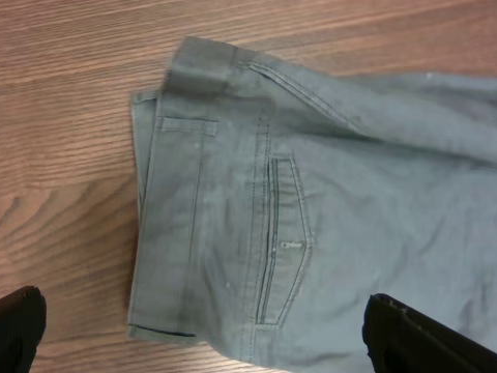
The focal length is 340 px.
[request] What is the lateral distance, with direction, from the gripper tips to the grey cloth at 337,190? Tell me briefly.
[reply] About 110 millimeters right.
[request] Along the approach axis only, how far from the fingertips to the grey cloth at 337,190? Tell me briefly.
[reply] 182 millimeters in the pointing direction.
